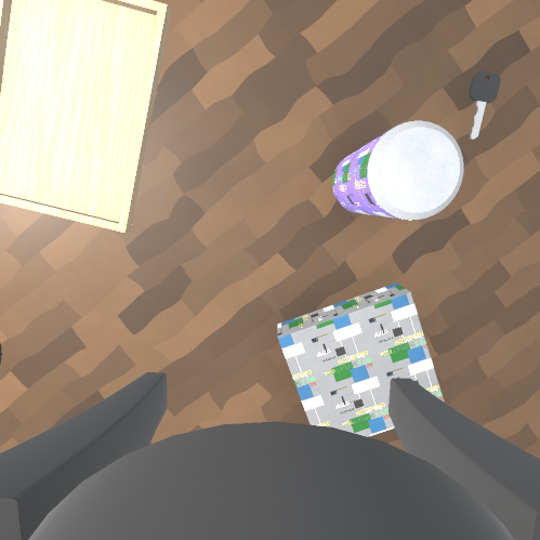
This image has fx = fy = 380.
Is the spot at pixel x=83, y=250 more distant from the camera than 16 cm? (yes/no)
Yes
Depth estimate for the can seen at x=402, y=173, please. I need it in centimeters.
20.3
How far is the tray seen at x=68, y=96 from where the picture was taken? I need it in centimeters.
32.2
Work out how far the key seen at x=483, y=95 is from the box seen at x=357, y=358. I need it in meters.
0.247
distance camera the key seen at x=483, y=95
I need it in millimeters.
319
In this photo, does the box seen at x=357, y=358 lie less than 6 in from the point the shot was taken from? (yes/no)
No
